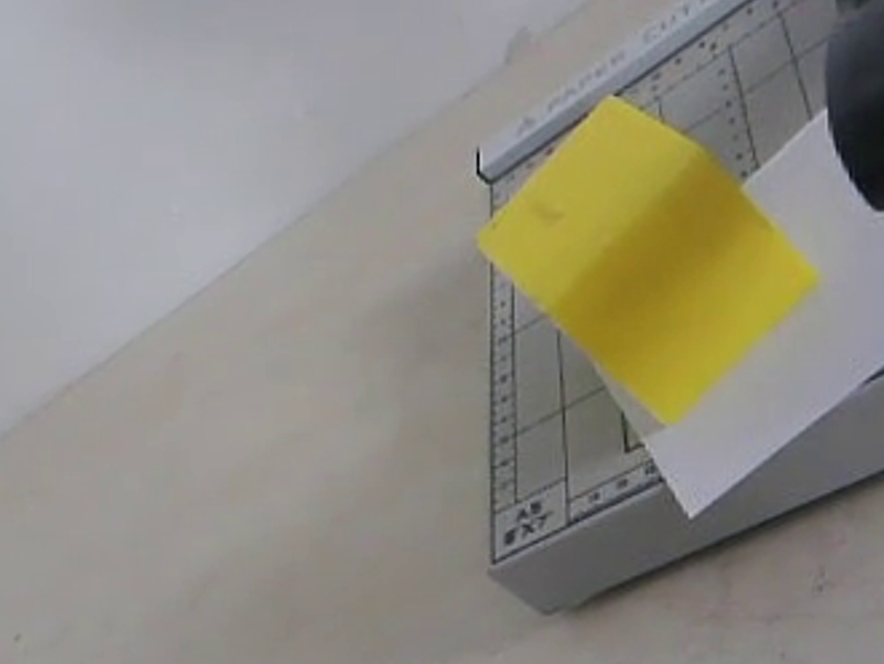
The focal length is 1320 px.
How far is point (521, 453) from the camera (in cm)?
43.9
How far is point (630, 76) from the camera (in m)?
0.515
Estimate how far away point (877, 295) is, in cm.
36.2
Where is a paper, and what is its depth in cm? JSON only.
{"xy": [633, 239], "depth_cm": 36.0}
